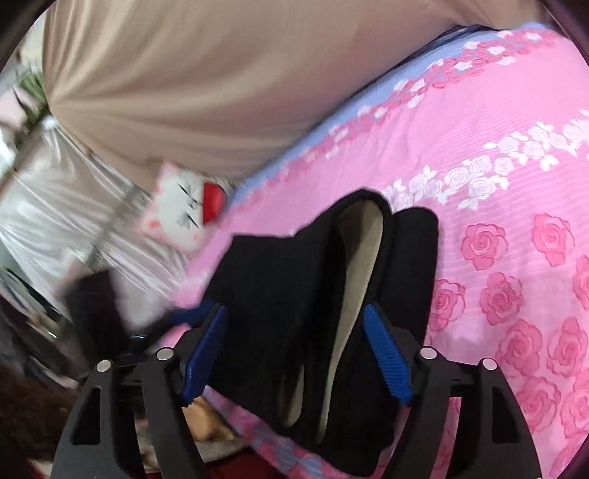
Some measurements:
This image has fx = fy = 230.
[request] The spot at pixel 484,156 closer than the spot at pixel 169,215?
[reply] Yes
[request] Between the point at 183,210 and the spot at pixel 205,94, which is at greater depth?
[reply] The point at 183,210
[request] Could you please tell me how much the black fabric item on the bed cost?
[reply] I'm afraid I can't tell its price from the photo.
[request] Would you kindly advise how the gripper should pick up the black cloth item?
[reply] Please pinch a raised fold of the black cloth gently between the fingers and lift slowly, taking care not to catch the bedding beneath it.
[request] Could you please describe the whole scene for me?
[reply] A gripper with dark fingers and blue pads is reaching towards a folded black fabric item with a beige inside, lying on a pink sheet patterned with roses. A large beige mass of fabric fills the top of the view. On the left there is a pale cushion-like item with a face on it, along with some blurry clutter.
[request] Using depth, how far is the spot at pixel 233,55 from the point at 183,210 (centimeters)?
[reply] About 65.9 centimeters
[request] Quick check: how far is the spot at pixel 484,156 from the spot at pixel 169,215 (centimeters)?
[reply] About 101.6 centimeters
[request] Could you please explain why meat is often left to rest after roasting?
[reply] Resting lets the juices settle and thicken slightly, so less of them run out when the meat is carved.
